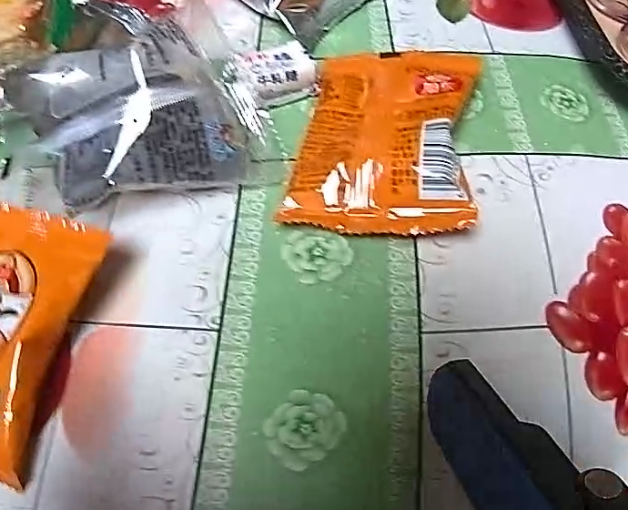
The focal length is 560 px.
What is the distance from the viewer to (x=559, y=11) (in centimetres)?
25.0

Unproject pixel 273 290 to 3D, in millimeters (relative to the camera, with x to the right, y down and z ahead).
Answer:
(-13, 11, 177)

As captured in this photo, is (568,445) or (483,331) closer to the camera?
(568,445)

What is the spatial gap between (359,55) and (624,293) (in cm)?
14.7

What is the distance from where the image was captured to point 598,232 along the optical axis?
18.3cm

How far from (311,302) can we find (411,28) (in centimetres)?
14.5

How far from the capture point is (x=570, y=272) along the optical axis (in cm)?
17.6

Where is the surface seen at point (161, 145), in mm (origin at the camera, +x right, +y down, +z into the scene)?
(-50, -36, 177)

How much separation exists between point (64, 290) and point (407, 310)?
0.352 ft

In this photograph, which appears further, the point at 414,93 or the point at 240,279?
the point at 414,93

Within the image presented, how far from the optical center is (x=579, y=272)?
17.6 centimetres

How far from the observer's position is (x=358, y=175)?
184 millimetres

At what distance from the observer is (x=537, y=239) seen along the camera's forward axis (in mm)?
183

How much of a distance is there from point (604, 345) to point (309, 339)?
96mm

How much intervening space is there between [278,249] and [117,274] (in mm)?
55

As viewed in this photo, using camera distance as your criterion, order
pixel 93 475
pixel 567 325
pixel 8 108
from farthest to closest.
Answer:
pixel 8 108 → pixel 567 325 → pixel 93 475

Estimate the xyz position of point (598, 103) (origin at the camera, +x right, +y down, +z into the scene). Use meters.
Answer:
(0.127, -0.061, 0.216)

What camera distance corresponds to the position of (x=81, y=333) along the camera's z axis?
170 millimetres

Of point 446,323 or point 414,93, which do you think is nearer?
point 446,323

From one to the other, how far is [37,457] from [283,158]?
0.135 metres

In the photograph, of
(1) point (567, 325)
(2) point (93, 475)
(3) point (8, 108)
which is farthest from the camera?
(3) point (8, 108)

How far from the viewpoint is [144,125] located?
0.175 m

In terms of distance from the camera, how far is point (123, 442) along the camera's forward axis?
0.496ft
